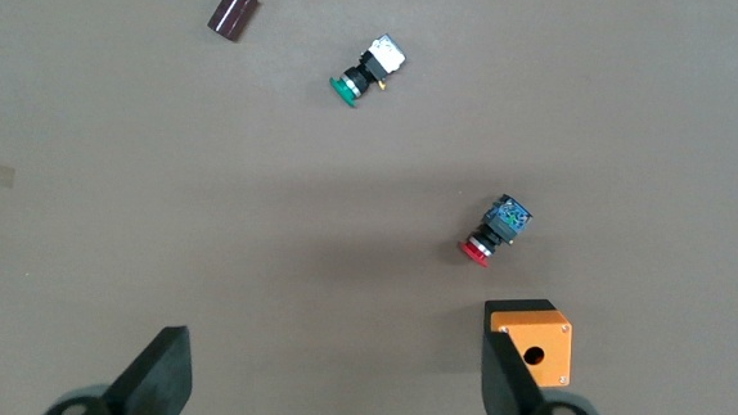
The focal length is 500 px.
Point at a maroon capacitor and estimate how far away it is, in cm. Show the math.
Position in the image: (232, 16)
Opposite edges: (220, 2), (247, 19)
Span in pixels = √((247 - 220)² + (19 - 2)²) = 32 px
Actual span ≈ 3.1 cm
Distance = focal length × actual span / span in pixels = 500 × 3.1 / 32 = 48.4 cm
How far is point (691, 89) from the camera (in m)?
0.54
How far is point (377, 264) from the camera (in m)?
0.57
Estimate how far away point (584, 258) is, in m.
0.57
